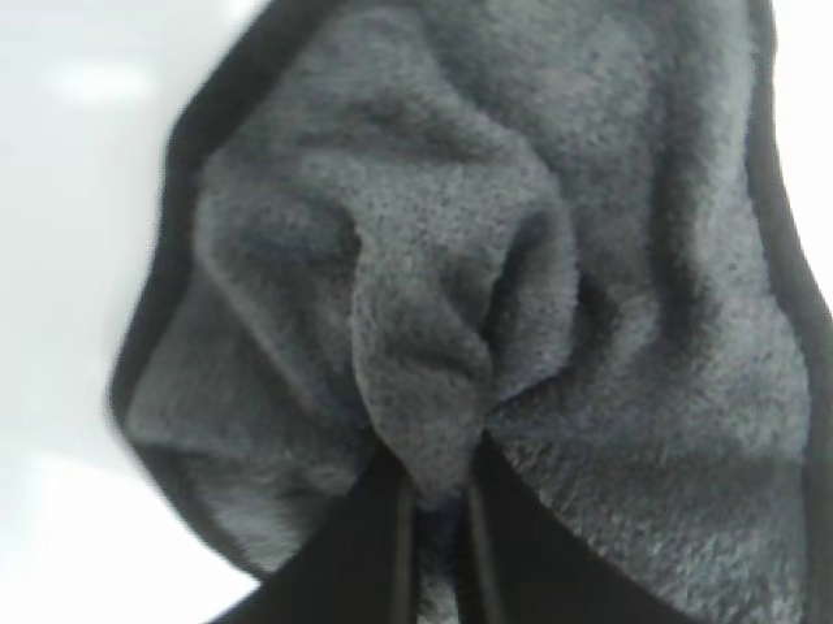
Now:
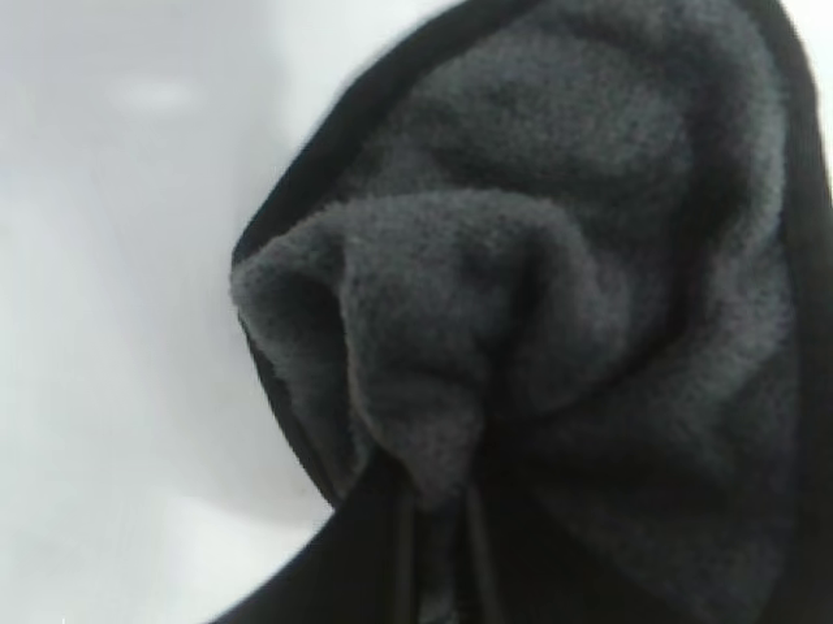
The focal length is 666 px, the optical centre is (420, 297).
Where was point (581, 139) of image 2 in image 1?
out of view
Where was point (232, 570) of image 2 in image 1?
out of view
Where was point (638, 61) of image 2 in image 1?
out of view
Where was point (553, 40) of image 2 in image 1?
out of view
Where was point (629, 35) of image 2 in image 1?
out of view
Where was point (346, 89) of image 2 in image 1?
out of view
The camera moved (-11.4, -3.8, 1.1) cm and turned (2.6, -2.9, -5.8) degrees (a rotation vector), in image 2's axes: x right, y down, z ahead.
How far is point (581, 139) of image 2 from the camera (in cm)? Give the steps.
In image 1: out of view, so can't triangulate
Depth ≈ 12.8 cm
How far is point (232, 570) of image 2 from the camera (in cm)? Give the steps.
In image 1: out of view, so can't triangulate
Depth ≈ 15.5 cm
